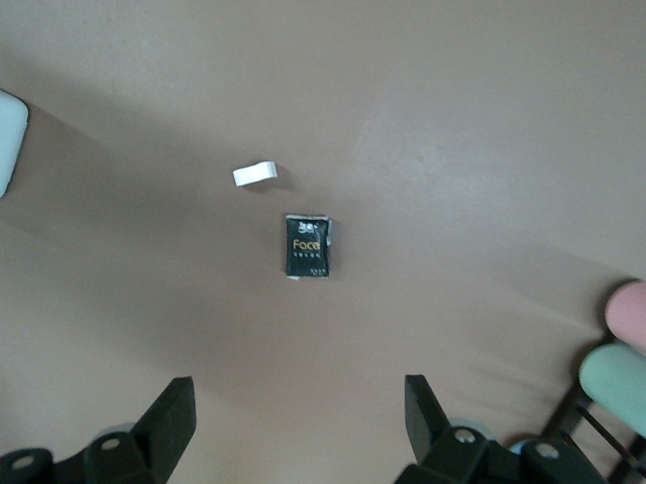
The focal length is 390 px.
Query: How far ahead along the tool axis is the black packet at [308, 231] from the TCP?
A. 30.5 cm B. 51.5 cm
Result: A.
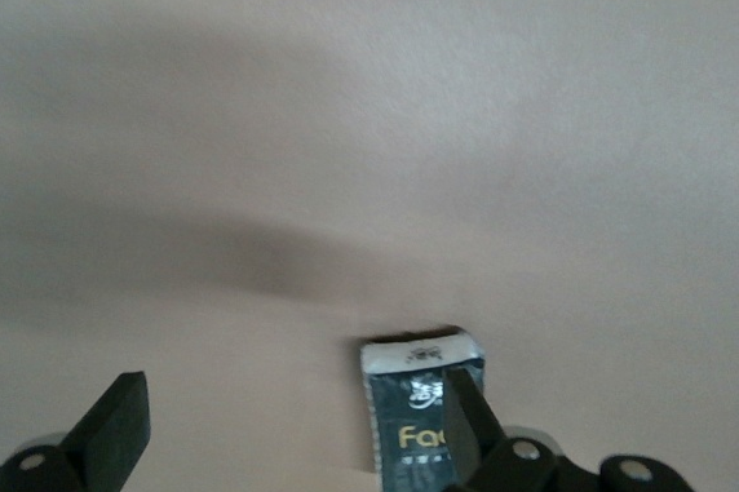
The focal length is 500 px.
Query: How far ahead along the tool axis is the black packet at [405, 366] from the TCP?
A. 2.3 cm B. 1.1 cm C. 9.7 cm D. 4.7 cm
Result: D.
